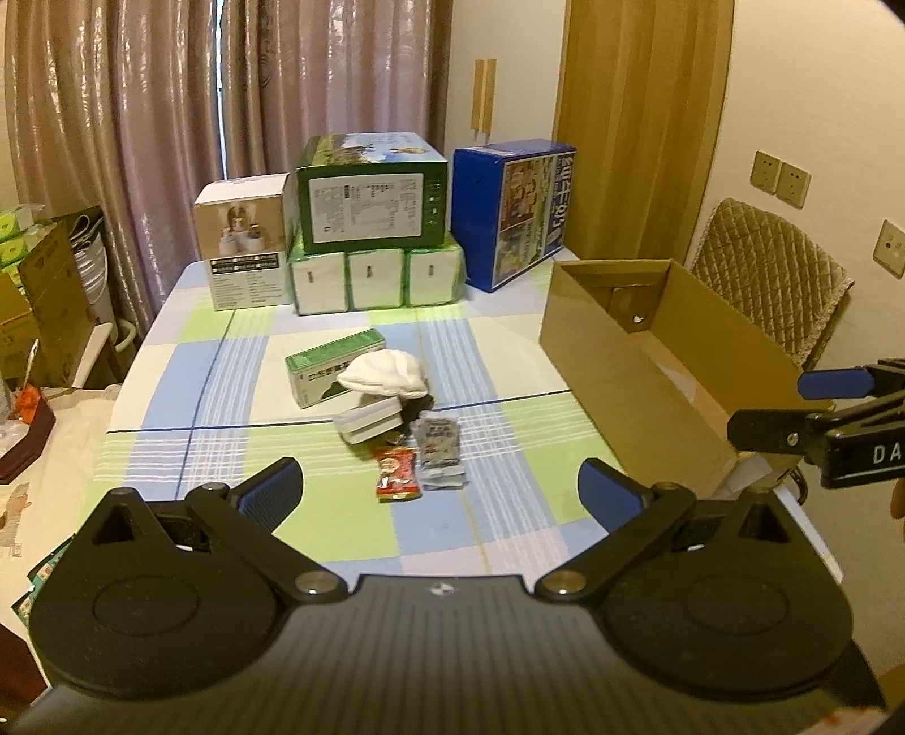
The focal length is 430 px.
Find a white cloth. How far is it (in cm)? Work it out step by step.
Pixel: (388, 374)
Opposite edges: (347, 367), (423, 377)
Span in pixels = sqrt((423 - 347)^2 + (377 - 367)^2) = 77 px
Physical span: about 8.1 cm
Distance from the camera = focal length * physical span / span in pixels = 430 * 8.1 / 77 = 45.2 cm
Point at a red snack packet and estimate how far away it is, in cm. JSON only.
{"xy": [397, 483], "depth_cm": 37.9}
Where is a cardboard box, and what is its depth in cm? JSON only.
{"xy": [658, 394], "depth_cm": 34.9}
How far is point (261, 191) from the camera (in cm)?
52.5
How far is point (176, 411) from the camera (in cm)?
43.9
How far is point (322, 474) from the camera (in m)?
0.398
